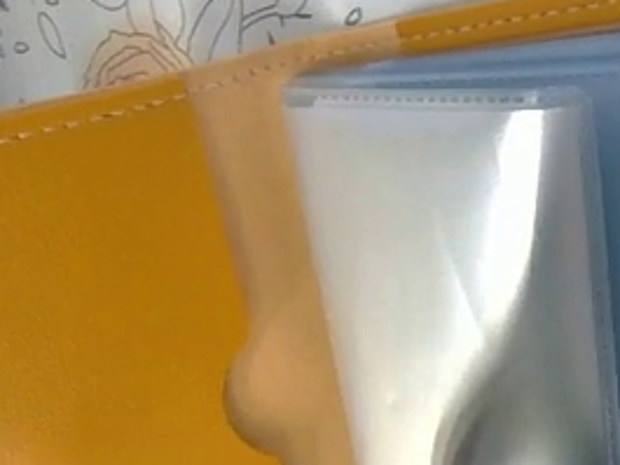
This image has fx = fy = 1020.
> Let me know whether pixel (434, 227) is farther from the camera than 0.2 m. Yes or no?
no
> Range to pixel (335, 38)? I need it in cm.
16.6 cm
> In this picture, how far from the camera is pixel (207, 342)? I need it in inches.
6.3 in
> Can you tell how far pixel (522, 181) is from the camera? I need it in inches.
4.9 in
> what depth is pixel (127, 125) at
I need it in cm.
15.0 cm
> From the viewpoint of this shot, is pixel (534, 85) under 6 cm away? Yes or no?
no
